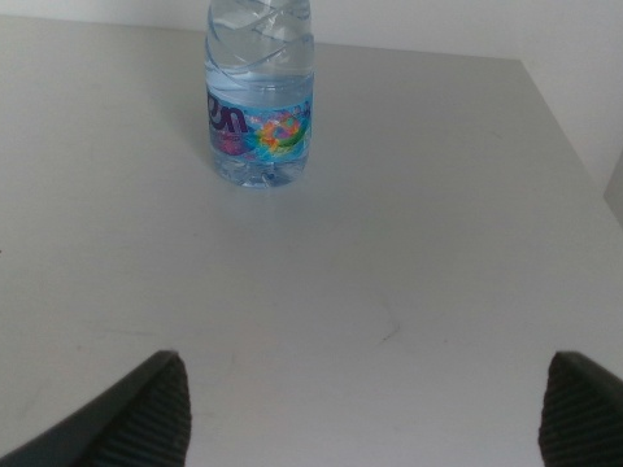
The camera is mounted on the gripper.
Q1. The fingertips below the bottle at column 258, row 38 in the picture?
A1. Yes

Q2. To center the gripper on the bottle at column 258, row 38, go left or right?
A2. Left

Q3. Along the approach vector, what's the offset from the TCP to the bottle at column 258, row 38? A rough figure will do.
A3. 24 cm

